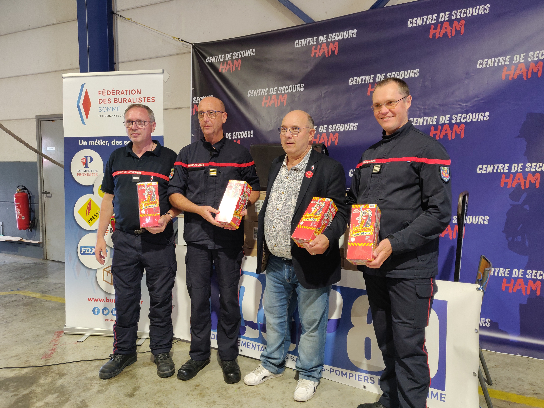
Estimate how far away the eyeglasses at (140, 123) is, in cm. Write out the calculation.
Edges: (123, 123), (153, 121)
True size ≈ 18.8 cm
Size in the image = √((153 − 123)² + (123 − 121)²) = 30 px
Focal length ≈ 390 px
Depth = focal length × true size / size in the image = 390 × 18.8 / 30 = 244.4 cm
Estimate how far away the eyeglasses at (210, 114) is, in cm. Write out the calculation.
Edges: (197, 113), (223, 112)
True size ≈ 16.5 cm
Size in the image = √((223 − 197)² + (113 − 112)²) = 26 px
Depth = focal length × true size / size in the image = 390 × 16.5 / 26 = 247.5 cm
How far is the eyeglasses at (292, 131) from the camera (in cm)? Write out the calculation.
Edges: (280, 127), (310, 128)
True size ≈ 16.8 cm
Size in the image = √((310 − 280)² + (128 − 127)²) = 30 px
Depth = focal length × true size / size in the image = 390 × 16.8 / 30 = 218.4 cm
